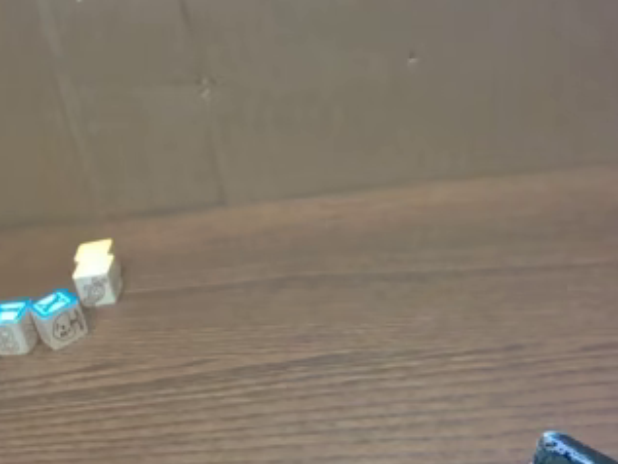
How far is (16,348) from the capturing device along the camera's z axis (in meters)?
0.449

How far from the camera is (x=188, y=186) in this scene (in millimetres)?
649

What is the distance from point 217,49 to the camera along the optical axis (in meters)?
0.583

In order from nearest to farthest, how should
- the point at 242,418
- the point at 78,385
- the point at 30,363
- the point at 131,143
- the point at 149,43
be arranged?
the point at 242,418
the point at 78,385
the point at 30,363
the point at 149,43
the point at 131,143

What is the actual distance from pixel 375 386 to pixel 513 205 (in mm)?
253

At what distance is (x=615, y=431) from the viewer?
0.330 meters

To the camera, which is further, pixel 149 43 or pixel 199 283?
pixel 149 43

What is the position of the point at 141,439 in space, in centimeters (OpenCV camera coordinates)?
(-9.8, 12.2, 36.0)

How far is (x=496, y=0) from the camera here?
550 mm

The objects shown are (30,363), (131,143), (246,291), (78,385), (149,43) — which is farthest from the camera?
(131,143)

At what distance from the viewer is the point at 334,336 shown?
1.402ft

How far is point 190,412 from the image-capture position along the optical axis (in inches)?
14.79

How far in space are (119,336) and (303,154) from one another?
26.2 cm

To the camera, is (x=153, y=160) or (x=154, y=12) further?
(x=153, y=160)

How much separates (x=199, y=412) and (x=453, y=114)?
365mm

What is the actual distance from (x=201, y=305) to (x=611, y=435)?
11.04 inches

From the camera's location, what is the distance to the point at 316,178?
0.634 meters

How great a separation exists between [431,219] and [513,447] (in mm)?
260

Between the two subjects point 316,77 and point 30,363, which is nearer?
point 30,363

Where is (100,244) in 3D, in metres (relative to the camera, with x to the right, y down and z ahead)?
(-0.181, 0.011, 0.530)

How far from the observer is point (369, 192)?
24.81 inches

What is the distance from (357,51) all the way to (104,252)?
0.285 m

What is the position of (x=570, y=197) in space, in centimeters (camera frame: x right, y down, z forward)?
(21.3, -2.8, 55.7)
